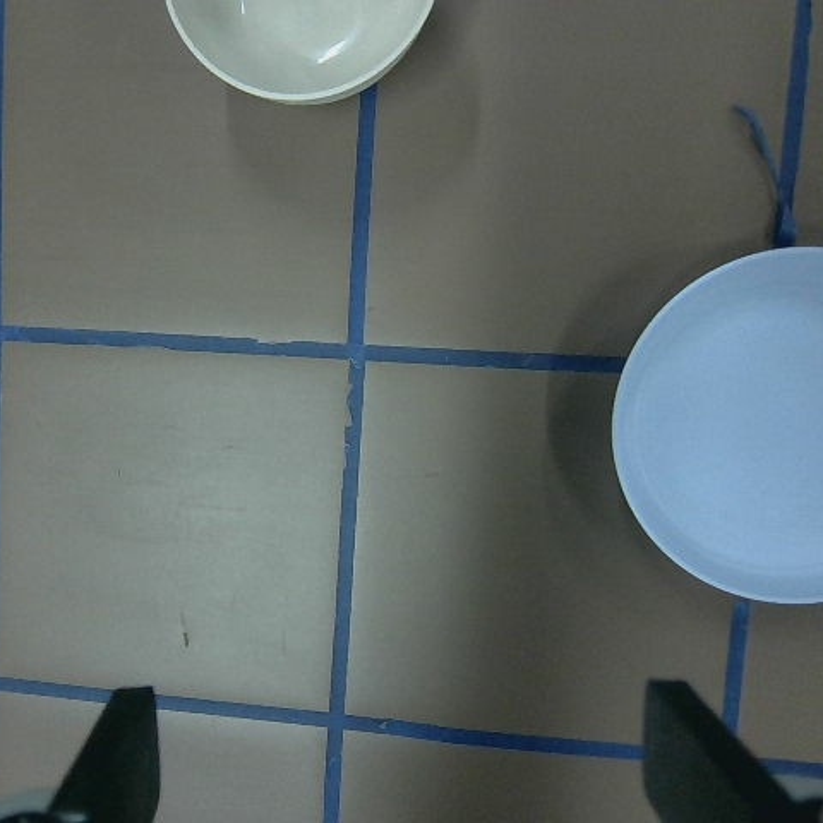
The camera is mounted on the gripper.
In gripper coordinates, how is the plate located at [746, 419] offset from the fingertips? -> right 231 mm, then up 22 mm, then forward 310 mm
